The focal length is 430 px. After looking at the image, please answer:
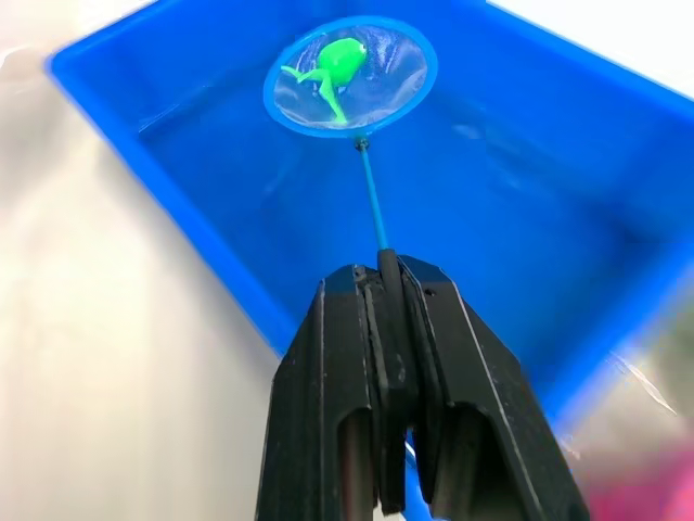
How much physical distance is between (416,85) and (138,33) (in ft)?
0.544

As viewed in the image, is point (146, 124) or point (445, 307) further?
point (146, 124)

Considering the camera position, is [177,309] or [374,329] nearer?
[374,329]

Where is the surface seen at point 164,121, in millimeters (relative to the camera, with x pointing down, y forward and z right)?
(-88, 273, -118)

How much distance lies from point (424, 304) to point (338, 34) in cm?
16.4

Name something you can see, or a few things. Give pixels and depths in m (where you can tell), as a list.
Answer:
- small lime-green plastic toy fish (333,59): 0.187 m
- round blue-rimmed net (349,77)

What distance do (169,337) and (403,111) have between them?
0.156 metres

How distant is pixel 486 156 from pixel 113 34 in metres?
0.213

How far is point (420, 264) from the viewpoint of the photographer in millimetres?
83

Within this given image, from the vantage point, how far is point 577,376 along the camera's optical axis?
0.430 feet

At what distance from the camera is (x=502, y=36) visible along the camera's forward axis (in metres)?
0.205

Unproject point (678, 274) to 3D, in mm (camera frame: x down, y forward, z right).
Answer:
(6, 147, 116)

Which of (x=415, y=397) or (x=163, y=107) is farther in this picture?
(x=163, y=107)

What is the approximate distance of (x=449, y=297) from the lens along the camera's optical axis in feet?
0.230

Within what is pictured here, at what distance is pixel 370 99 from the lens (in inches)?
7.09

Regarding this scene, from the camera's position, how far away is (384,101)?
0.176m

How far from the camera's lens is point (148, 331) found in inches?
8.55

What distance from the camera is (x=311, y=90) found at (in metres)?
0.186
